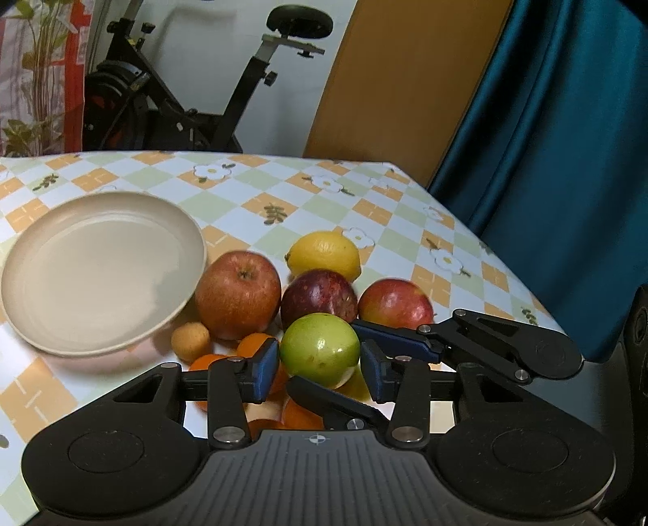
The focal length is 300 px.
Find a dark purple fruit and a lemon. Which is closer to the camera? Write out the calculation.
Dark purple fruit: pixel (319, 295), depth ≈ 20.5 cm
Lemon: pixel (324, 254), depth ≈ 24.7 cm
Depths: 20.5 < 24.7
Closer: dark purple fruit
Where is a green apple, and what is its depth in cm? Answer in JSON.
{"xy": [319, 347], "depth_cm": 14.2}
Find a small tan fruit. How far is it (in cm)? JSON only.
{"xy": [190, 342], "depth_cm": 18.2}
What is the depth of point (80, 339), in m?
0.164
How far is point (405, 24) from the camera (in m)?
0.445
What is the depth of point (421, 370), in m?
0.093
